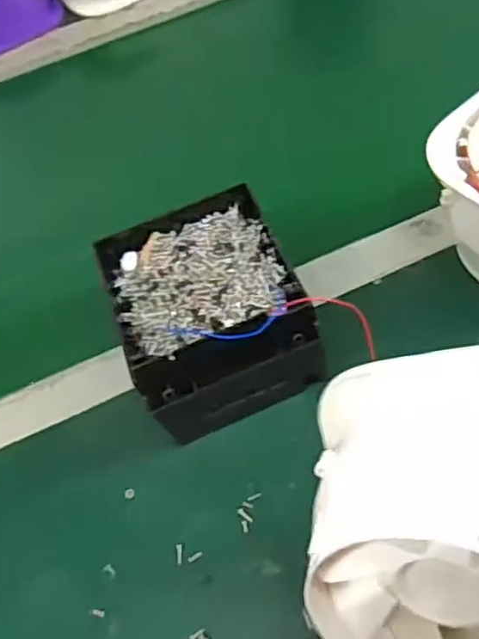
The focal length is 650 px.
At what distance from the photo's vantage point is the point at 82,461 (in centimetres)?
46.2

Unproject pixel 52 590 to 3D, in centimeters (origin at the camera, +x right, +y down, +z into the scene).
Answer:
(-11.3, 16.7, 42.5)

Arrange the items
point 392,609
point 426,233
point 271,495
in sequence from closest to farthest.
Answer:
point 392,609 < point 271,495 < point 426,233

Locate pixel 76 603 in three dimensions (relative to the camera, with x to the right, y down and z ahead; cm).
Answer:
(-9.7, 17.2, 41.5)

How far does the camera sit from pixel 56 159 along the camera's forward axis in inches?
35.46

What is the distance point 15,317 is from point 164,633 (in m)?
0.629

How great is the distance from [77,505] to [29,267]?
0.544 metres

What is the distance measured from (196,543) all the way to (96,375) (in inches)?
5.99

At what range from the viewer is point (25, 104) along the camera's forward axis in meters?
0.845

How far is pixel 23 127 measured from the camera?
85.6 centimetres

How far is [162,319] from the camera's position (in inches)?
17.32

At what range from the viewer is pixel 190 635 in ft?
1.269

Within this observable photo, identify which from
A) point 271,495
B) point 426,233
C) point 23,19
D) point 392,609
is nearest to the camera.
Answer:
point 392,609

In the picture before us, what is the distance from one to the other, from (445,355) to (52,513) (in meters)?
0.284

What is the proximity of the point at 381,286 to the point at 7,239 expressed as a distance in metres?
0.583

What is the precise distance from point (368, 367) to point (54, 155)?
692 millimetres

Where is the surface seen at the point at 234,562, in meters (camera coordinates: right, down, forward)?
(-0.002, 0.148, 0.408)

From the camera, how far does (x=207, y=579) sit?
406 mm

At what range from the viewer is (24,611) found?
1.394 feet

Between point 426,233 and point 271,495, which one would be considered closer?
point 271,495

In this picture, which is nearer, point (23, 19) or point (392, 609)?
point (392, 609)

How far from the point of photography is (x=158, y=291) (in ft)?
1.468
